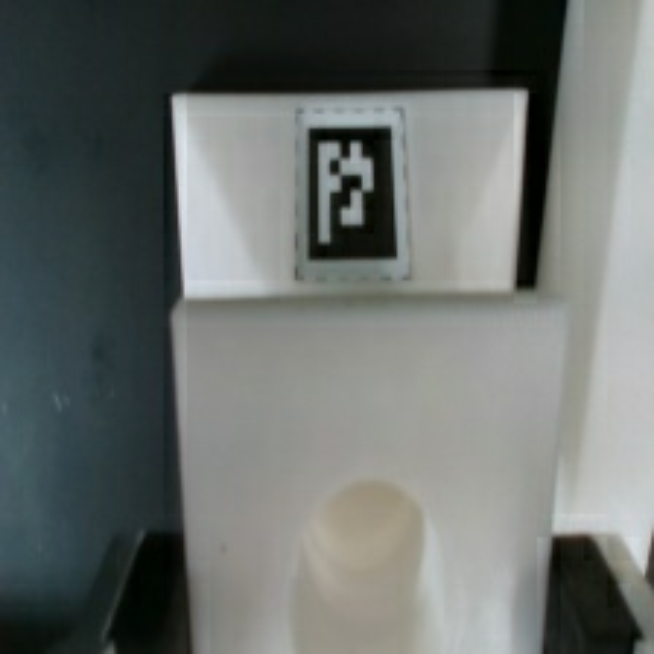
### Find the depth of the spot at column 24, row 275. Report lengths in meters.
0.13 meters

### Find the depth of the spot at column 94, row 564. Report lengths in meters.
0.14 meters

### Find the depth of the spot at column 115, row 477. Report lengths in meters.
0.14 meters

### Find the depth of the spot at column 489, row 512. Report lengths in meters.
0.07 meters

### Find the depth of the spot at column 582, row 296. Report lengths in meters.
0.10 meters

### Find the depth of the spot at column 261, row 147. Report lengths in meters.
0.10 meters

